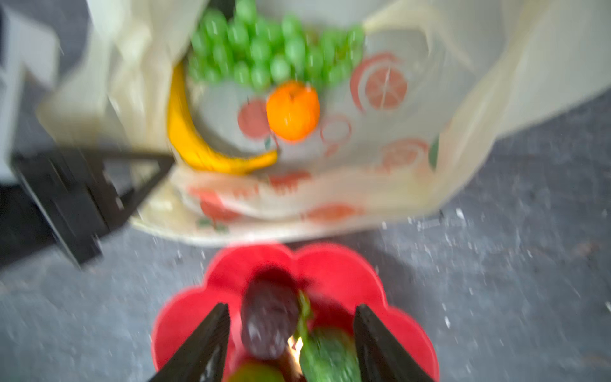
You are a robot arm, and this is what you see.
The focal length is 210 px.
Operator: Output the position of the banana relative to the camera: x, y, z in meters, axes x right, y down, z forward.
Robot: -0.096, -0.034, 0.216
